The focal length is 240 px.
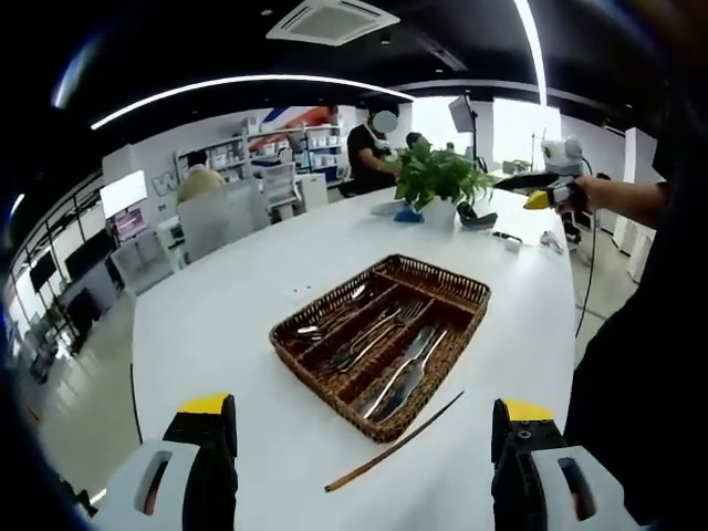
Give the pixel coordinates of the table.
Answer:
[221,321]

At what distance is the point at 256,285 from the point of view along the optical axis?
1.891 feet

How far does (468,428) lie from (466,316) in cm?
19.1

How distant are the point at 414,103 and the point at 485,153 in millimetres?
2094

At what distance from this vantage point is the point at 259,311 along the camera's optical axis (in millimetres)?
484

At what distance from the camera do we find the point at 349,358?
1.168 ft

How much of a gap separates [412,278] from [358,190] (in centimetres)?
141.6

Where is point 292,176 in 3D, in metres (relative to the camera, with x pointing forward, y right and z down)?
(2.658, -0.962, -1.426)

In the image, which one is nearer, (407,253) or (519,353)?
(519,353)

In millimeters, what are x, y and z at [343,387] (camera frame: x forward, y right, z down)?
(271, -30, 125)

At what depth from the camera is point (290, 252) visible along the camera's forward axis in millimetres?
734

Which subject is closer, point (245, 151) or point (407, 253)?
point (407, 253)

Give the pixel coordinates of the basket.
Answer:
(465, 289)

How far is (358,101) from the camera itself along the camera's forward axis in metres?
4.477

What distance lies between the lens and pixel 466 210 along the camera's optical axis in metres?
0.828

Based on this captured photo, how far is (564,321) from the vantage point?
14.73 inches

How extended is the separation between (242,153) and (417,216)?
14.575 feet

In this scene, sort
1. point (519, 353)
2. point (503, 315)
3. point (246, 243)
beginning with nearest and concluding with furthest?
point (519, 353)
point (503, 315)
point (246, 243)

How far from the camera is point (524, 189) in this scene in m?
0.360
